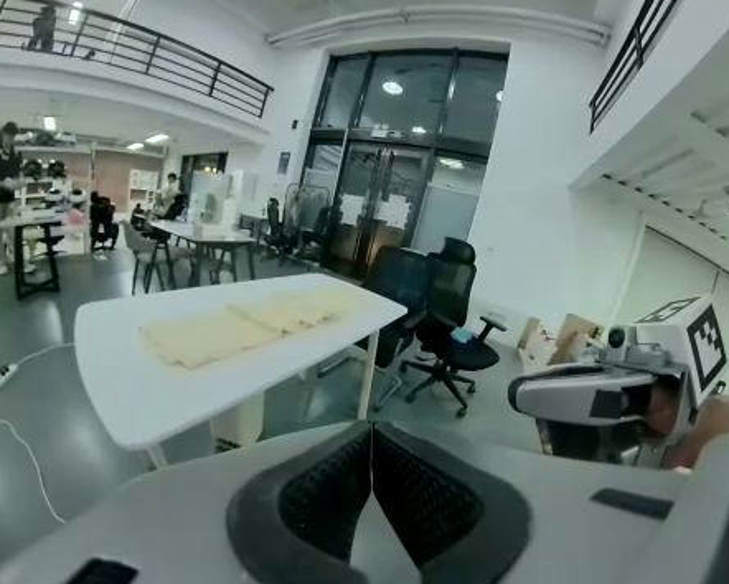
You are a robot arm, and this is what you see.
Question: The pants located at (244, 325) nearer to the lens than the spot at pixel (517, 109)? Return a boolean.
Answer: true

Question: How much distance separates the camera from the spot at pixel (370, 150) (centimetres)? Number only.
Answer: 425.0

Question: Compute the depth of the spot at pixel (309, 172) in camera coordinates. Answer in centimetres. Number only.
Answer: 489.4

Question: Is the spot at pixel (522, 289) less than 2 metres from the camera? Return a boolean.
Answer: false

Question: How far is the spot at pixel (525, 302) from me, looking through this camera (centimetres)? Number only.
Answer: 317.3

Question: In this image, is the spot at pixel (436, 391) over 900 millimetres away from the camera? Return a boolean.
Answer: true

